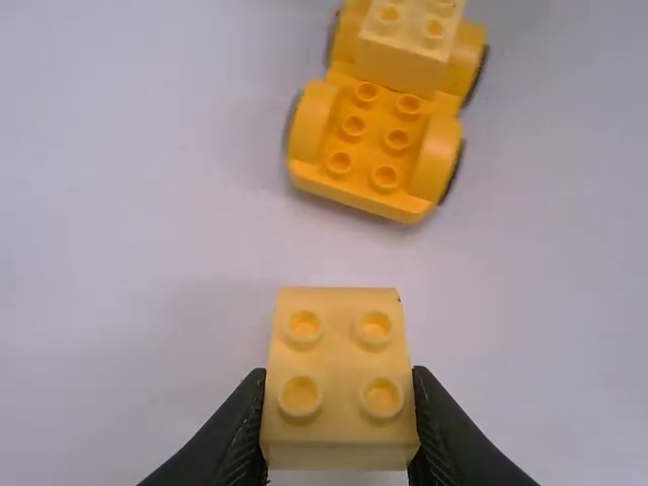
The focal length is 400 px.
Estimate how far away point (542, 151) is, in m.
0.17
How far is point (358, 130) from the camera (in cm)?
14.1
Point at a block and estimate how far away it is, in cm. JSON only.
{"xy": [338, 404], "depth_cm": 8.2}
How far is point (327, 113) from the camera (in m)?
0.13
